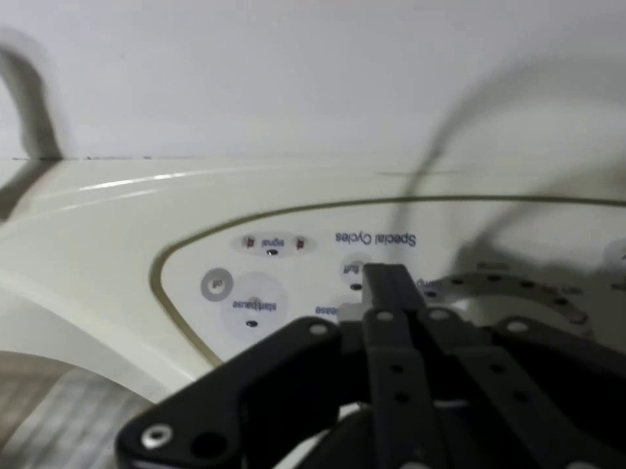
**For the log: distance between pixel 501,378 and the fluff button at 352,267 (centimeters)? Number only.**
15.5

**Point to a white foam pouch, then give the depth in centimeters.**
white foam pouch not visible

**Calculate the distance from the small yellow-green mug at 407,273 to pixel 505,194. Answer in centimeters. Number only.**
can't see any small yellow-green mug

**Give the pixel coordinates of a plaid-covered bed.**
no plaid-covered bed in view

